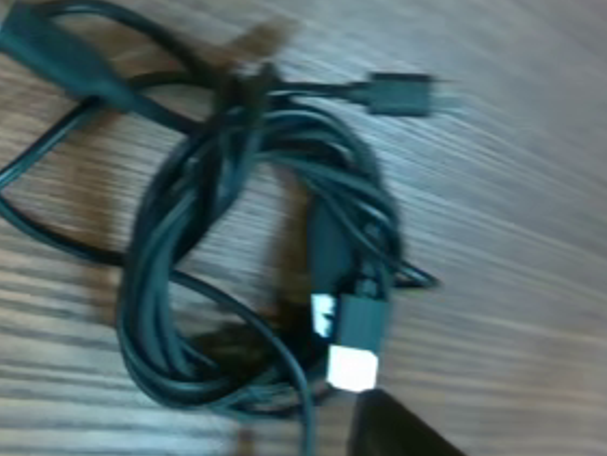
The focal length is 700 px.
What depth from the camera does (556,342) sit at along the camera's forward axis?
30.7 cm

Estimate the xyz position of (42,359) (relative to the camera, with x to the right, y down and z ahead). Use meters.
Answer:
(-0.069, 0.035, 0.180)

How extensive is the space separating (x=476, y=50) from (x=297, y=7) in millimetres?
68

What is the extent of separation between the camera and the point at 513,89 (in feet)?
0.791

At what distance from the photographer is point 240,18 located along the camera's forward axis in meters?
0.177

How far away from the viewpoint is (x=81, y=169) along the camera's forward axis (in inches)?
6.58

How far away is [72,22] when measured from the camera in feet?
0.501

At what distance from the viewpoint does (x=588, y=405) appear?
1.112 ft

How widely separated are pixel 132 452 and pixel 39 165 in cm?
9.6

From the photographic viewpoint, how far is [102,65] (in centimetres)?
15.3

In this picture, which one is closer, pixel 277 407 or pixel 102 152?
pixel 102 152

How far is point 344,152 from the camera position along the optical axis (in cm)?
19.1

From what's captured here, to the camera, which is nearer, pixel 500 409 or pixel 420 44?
pixel 420 44

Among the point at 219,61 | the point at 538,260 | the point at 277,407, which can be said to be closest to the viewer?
the point at 219,61

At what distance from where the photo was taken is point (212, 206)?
161 mm

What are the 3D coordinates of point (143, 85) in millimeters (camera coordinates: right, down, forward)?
(-39, -35, 167)

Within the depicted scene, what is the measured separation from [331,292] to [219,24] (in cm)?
8.3

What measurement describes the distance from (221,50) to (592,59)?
0.471 feet

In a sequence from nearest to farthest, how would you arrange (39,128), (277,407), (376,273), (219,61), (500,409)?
(39,128) < (219,61) < (376,273) < (277,407) < (500,409)

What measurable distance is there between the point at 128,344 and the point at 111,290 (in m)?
0.017

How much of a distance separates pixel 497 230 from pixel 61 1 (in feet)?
0.569

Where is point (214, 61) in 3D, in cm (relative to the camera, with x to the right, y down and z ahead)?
(-2.3, -4.3, 17.7)

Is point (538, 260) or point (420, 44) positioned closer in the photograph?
point (420, 44)
